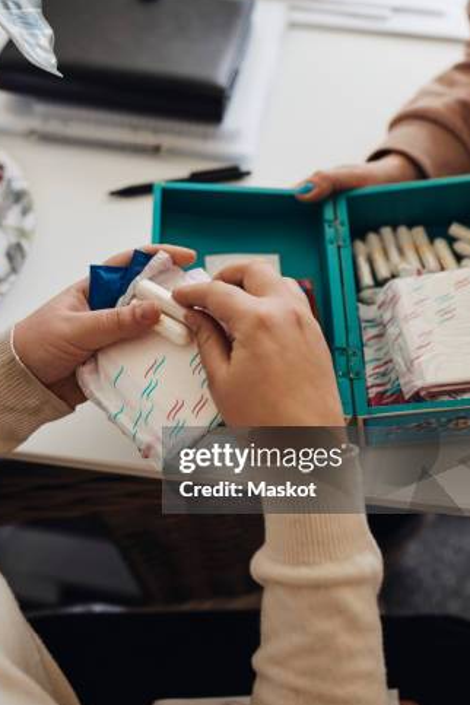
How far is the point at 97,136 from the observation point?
0.81 metres

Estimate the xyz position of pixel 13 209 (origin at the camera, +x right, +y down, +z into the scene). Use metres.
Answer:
(-0.22, -0.14, 0.75)

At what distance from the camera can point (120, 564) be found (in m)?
1.20

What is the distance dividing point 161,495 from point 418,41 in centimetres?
60

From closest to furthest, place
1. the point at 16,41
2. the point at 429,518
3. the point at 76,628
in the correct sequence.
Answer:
the point at 16,41 < the point at 76,628 < the point at 429,518

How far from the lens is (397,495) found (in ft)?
1.98

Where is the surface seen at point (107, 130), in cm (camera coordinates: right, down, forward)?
(-13, -23, 81)

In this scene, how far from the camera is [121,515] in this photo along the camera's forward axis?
859 millimetres

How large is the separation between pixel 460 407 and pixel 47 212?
0.44 m

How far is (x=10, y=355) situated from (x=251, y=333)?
0.19m

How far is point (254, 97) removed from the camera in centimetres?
83

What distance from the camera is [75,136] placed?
0.81 metres

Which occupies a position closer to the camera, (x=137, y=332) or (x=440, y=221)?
(x=137, y=332)

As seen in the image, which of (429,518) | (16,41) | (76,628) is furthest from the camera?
(429,518)

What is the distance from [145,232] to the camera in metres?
0.75

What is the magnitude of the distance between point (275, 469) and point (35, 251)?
0.34 m

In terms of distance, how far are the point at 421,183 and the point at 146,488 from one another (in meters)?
0.38

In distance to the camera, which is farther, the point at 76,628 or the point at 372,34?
the point at 372,34

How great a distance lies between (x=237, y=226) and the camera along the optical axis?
2.36ft

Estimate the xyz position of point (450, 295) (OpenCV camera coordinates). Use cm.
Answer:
(17, -5, 61)

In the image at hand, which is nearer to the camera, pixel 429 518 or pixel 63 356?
pixel 63 356

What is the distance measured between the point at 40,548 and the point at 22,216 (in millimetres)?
643

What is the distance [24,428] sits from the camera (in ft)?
1.98
